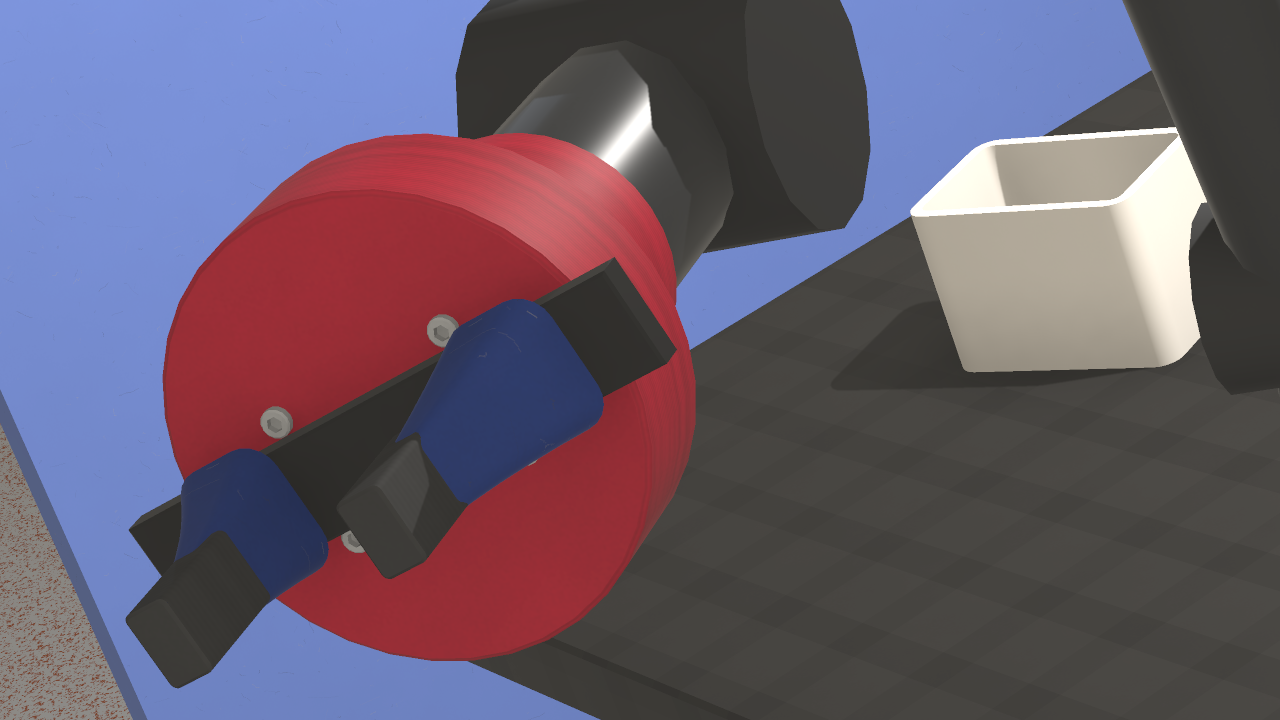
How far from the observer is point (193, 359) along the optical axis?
2.020ft

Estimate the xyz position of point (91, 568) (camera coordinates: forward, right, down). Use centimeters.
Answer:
(174.9, -24.0, 9.1)

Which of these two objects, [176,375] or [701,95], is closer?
[176,375]

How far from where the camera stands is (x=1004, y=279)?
142.5 cm

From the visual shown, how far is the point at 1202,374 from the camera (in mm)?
1389

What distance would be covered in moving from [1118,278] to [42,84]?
0.528m

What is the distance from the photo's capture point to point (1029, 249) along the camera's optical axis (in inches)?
55.56

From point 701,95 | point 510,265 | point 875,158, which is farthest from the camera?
point 875,158

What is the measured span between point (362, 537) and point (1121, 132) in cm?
91.3

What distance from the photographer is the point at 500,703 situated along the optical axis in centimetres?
187.5

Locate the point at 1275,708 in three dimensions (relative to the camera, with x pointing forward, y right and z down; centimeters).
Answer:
(117.1, 18.6, 10.2)

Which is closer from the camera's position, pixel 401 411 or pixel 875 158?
pixel 401 411

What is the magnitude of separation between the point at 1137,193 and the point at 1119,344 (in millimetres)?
58

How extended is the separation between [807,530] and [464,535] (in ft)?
2.543

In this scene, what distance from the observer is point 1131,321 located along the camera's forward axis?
55.21 inches

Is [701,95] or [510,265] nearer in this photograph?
[510,265]

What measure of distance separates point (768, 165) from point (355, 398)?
0.114 meters

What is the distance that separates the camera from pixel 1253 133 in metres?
1.012

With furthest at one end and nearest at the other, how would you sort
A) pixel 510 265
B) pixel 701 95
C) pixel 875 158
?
1. pixel 875 158
2. pixel 701 95
3. pixel 510 265

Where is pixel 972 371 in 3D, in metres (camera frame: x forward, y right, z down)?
(1.455, 0.121, 0.004)

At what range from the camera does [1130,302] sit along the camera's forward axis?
139.8cm

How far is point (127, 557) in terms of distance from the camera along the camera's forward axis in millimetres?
1758

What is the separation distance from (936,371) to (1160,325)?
0.331 ft
